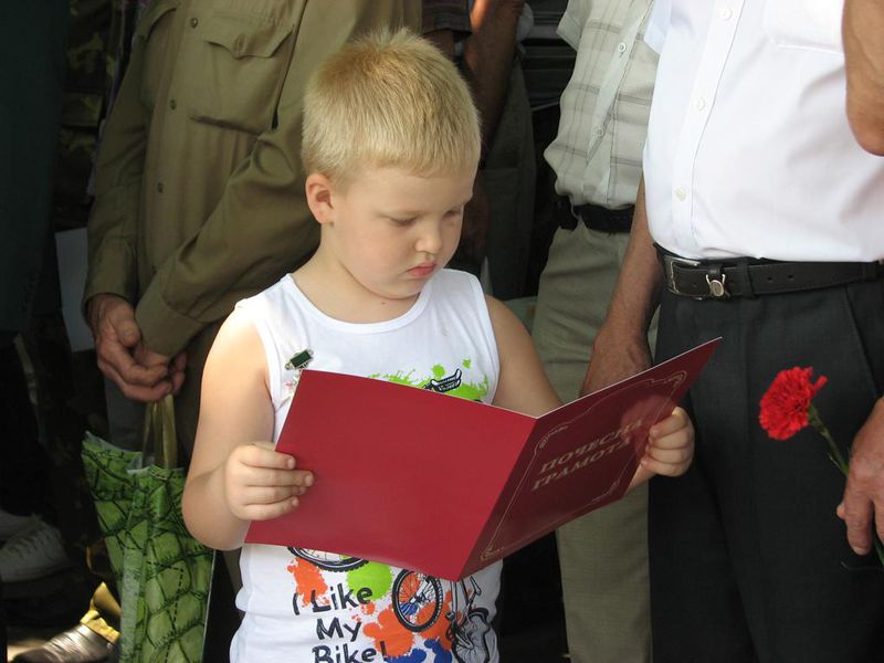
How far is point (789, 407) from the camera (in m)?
2.667
